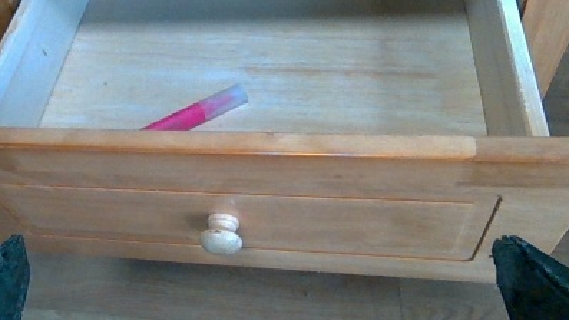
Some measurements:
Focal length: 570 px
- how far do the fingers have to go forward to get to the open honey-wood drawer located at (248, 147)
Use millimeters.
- about 155 mm
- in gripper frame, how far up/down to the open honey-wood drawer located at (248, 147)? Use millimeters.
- down: 78 mm
